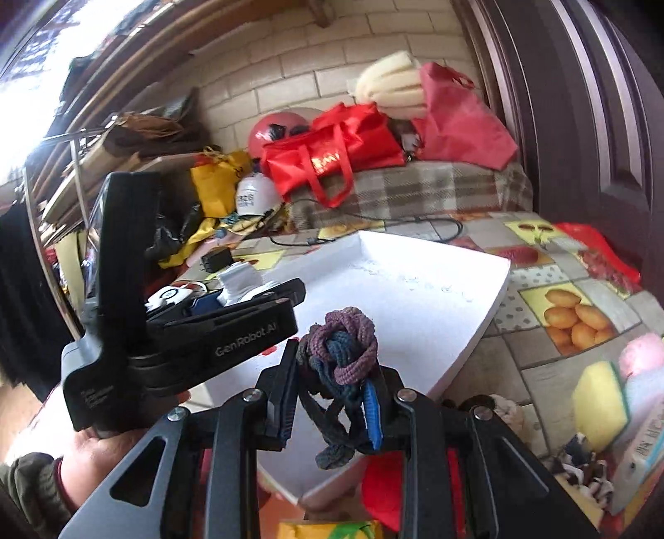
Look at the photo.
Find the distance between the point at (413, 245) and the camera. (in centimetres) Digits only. 33.8
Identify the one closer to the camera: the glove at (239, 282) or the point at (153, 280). glove at (239, 282)
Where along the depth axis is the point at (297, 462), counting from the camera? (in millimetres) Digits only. 135
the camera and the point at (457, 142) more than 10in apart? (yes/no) yes
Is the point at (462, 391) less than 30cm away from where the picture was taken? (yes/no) yes
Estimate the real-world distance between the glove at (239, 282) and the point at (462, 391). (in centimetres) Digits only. 20.1
